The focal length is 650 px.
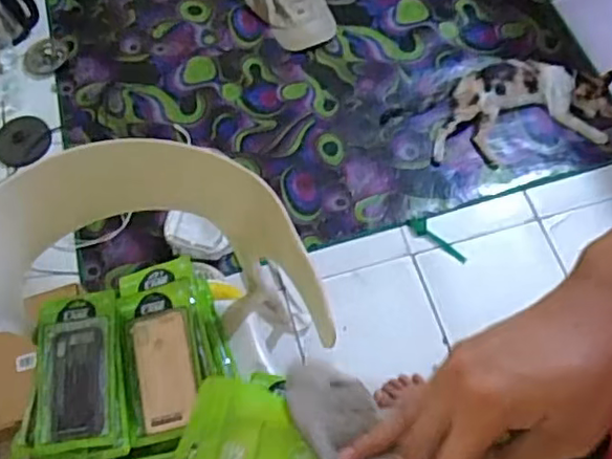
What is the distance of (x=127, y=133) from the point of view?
164.2cm

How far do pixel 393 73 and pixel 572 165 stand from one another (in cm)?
48.6

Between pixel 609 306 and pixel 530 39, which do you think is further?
pixel 530 39

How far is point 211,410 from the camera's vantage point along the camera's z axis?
426mm

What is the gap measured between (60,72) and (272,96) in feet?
1.892

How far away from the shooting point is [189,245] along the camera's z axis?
144.1 cm

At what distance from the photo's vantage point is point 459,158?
157.5cm

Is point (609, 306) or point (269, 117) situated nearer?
point (609, 306)

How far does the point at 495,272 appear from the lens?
4.800ft

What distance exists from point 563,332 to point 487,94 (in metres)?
1.389

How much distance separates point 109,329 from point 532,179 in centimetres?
112.5

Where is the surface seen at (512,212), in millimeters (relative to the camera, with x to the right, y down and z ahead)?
(467, -40, 1508)

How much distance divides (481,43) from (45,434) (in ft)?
4.651

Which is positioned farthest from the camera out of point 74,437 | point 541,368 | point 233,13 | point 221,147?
point 233,13

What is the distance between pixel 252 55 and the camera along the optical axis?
172.5 cm

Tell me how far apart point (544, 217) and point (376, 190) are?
0.378 m

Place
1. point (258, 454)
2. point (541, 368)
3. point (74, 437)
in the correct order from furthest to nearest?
point (74, 437) → point (258, 454) → point (541, 368)

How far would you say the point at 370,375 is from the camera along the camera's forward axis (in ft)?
4.461

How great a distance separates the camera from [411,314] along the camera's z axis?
4.672 ft

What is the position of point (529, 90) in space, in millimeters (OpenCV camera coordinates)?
(538, -336, 1606)

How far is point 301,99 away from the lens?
65.30 inches

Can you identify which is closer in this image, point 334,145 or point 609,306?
point 609,306

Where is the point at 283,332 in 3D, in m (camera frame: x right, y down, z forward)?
(-0.049, 0.218, 1.386)
